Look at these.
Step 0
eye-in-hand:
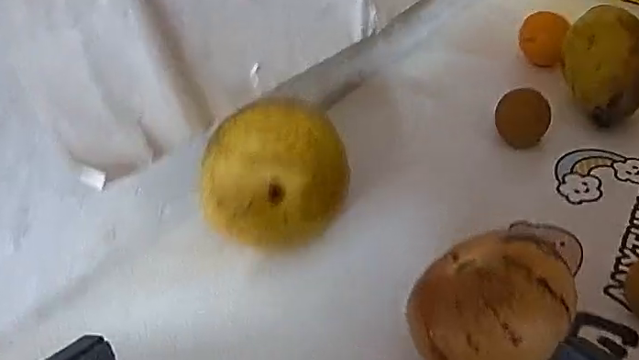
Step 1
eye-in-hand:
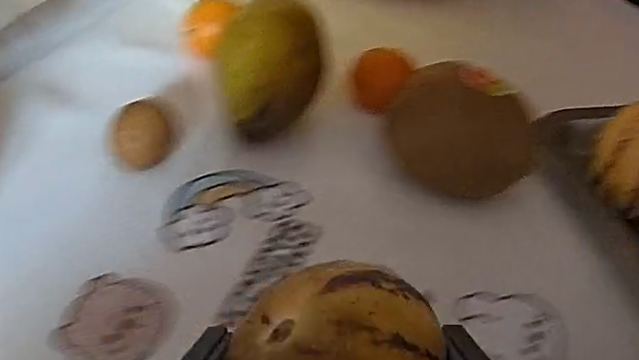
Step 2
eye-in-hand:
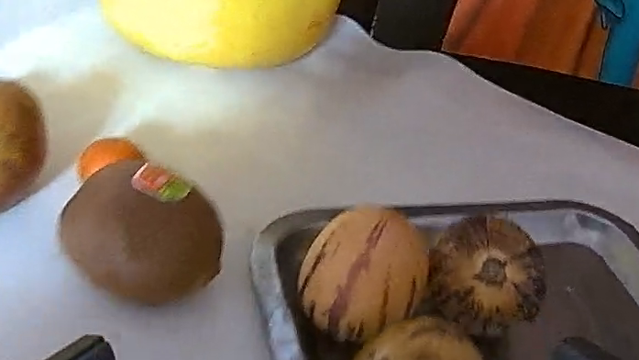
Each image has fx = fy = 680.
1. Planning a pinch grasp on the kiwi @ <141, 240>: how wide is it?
62 millimeters
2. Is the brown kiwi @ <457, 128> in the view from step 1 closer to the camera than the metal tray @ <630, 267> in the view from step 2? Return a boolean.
True
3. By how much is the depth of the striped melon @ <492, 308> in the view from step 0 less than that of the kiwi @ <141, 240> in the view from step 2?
64 millimeters
